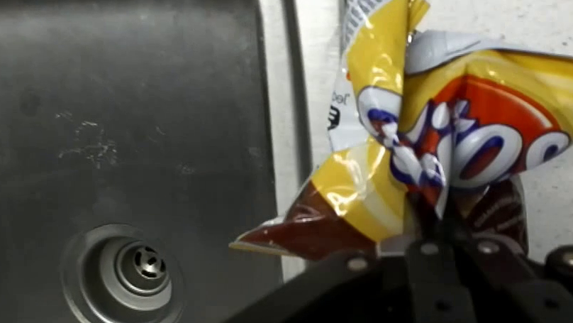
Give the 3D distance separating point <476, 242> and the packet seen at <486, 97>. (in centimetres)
4.3
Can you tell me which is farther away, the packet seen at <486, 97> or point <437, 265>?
packet seen at <486, 97>
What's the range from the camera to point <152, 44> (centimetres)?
42.6
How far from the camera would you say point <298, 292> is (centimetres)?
11.0
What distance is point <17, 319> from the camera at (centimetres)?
51.3
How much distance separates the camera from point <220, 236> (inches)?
17.8
